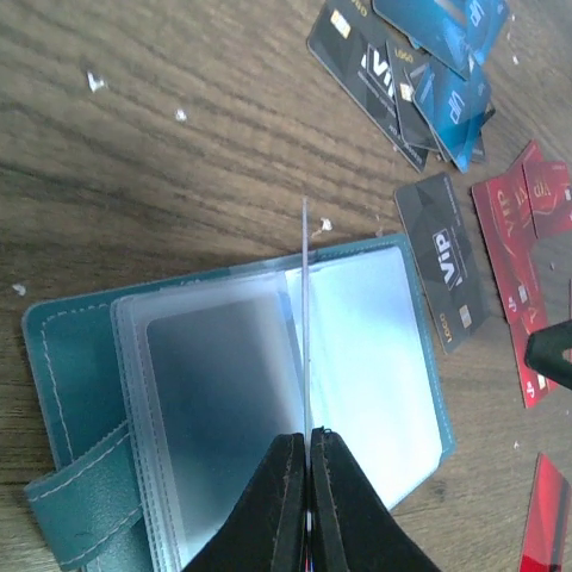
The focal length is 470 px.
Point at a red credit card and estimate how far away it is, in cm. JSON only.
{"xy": [551, 193], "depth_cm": 34.7}
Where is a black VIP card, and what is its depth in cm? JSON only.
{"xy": [426, 203], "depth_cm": 23.6}
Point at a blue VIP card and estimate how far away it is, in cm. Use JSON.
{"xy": [452, 104], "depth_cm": 26.2}
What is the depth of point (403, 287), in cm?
19.7
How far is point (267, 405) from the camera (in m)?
0.14
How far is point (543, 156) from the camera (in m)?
0.35
